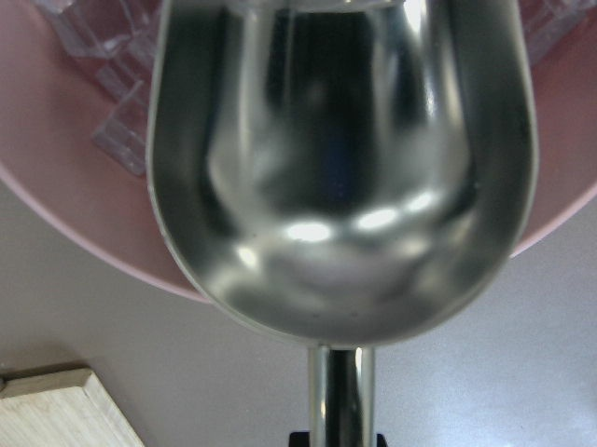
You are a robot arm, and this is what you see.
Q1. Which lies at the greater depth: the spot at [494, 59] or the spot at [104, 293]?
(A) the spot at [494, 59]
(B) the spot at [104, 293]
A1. B

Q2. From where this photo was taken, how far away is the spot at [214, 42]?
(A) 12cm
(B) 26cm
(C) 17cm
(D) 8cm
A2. A

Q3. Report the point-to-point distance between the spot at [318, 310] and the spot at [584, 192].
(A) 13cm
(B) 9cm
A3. B

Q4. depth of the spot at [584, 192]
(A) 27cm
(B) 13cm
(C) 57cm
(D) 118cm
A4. B

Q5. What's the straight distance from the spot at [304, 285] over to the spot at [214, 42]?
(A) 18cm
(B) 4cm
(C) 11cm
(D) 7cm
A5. D

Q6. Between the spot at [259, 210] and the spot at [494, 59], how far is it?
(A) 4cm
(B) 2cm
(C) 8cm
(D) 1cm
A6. C

